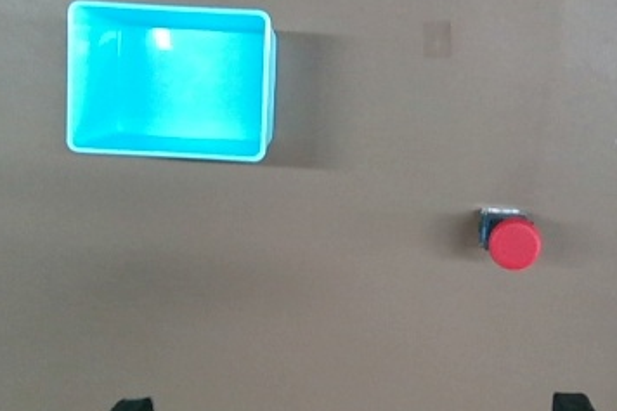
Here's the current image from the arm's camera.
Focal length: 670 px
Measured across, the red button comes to 38 millimeters.
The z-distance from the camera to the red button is 489 millimeters.
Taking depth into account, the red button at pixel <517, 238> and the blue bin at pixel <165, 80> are 310 millimeters apart.
